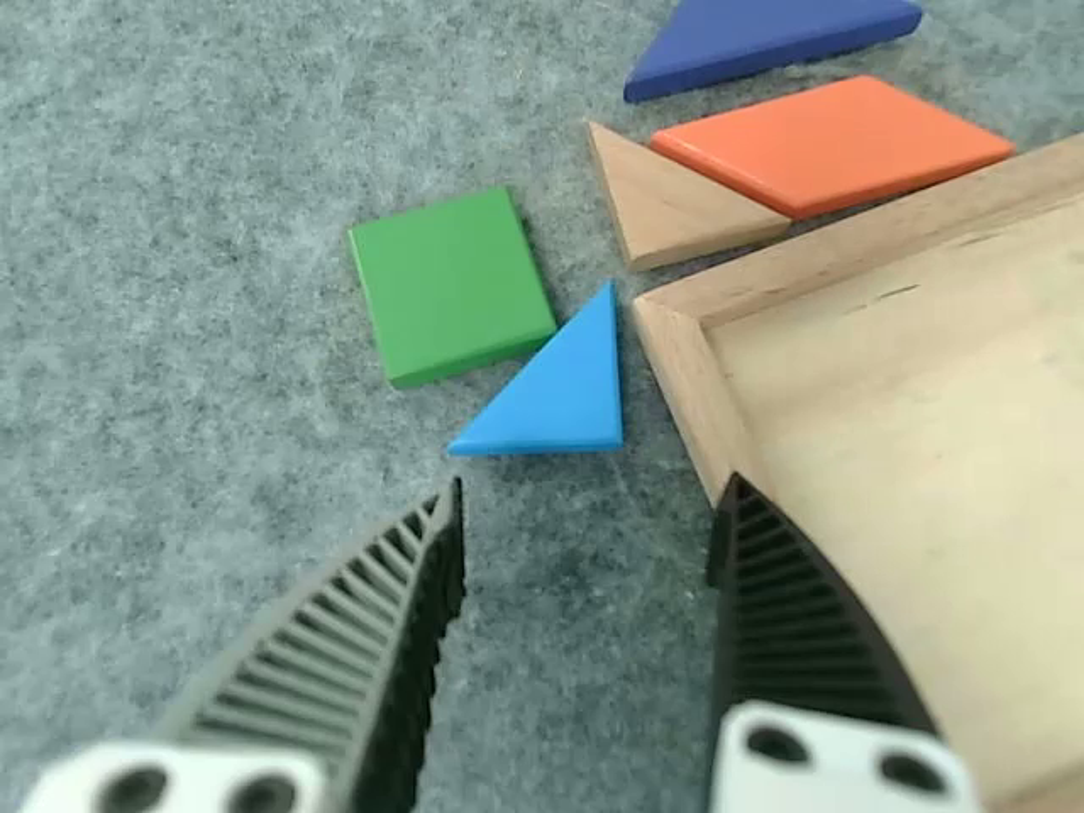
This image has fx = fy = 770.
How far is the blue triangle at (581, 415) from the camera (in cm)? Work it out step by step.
Physical size ≈ 2.1 cm
Endpoints: (527, 364), (614, 447)
Size in pixels = sqrt((614 - 527)^2 + (447 - 364)^2) = 120 px
Distance = focal length * physical size / size in pixels = 770 * 2.1 / 120 = 13.5 cm
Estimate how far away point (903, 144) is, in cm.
15.3
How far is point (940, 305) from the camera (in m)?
0.15
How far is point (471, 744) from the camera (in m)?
0.13
